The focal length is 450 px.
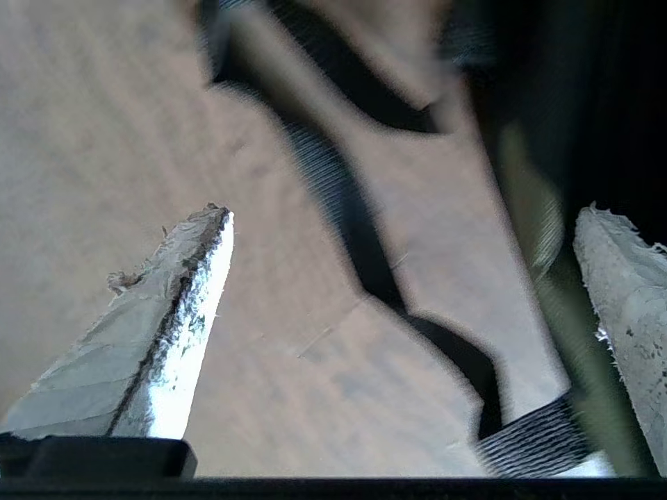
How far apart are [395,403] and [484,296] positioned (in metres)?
0.123

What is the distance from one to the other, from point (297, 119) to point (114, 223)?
0.169 m

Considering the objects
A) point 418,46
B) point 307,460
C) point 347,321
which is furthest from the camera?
point 307,460

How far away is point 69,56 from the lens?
0.286m

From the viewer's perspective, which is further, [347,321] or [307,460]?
[307,460]

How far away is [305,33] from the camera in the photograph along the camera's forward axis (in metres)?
0.236

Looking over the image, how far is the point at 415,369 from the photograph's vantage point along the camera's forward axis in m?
0.327

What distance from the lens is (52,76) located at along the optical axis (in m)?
0.296

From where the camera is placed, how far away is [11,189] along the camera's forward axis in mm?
352

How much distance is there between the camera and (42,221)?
0.360m

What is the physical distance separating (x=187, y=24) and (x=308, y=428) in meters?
0.320

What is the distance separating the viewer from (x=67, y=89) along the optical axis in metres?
0.298

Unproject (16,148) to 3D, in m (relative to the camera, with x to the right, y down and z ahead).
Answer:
(-0.224, -0.072, 0.331)

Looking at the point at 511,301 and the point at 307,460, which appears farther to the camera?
the point at 307,460

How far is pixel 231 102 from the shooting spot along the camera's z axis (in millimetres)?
270

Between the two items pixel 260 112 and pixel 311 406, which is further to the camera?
pixel 311 406

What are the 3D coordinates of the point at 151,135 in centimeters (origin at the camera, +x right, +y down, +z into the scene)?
(-11.7, -7.4, 29.7)

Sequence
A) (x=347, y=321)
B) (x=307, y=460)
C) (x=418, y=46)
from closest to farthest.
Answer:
(x=418, y=46), (x=347, y=321), (x=307, y=460)

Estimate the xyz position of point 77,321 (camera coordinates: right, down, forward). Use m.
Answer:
(-0.223, 0.063, 0.406)

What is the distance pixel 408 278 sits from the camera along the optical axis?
0.292 m

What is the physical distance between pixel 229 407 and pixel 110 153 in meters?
0.236

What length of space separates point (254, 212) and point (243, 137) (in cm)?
5.0
